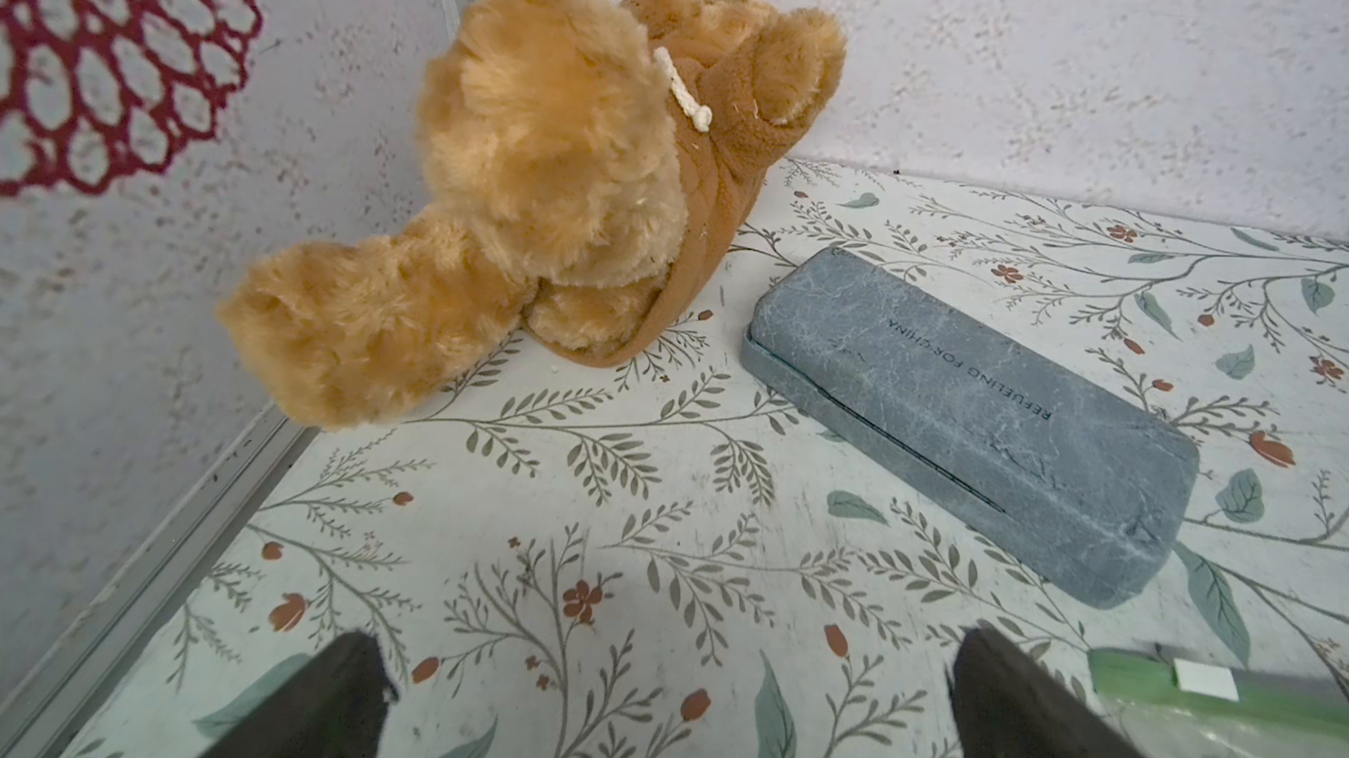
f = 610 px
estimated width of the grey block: 6.9cm
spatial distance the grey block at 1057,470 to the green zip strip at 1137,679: 6.1cm
